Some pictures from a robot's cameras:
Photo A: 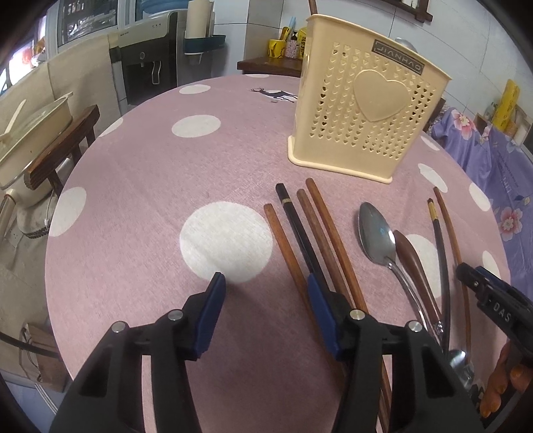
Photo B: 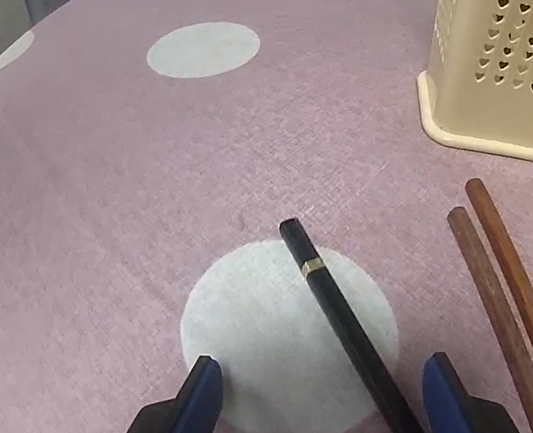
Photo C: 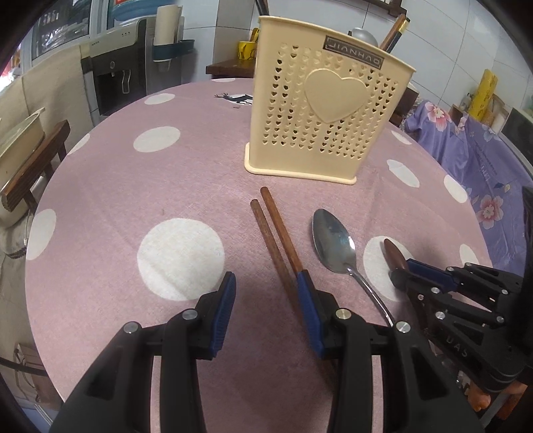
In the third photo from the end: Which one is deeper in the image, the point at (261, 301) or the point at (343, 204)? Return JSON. {"estimate": "point at (343, 204)"}
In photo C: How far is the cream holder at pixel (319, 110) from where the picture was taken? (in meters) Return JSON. {"estimate_m": 0.151}
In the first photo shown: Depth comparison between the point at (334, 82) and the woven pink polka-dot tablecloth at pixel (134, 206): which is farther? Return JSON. {"estimate": "woven pink polka-dot tablecloth at pixel (134, 206)"}
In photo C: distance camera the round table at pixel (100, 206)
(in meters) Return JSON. {"estimate_m": 0.154}
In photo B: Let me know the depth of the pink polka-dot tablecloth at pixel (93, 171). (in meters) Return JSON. {"estimate_m": 0.188}
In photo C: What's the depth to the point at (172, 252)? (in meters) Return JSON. {"estimate_m": 0.142}
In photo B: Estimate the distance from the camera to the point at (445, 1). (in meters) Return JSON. {"estimate_m": 0.165}
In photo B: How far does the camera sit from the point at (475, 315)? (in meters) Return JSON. {"estimate_m": 0.132}
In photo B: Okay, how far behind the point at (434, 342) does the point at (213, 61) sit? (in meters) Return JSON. {"estimate_m": 0.113}
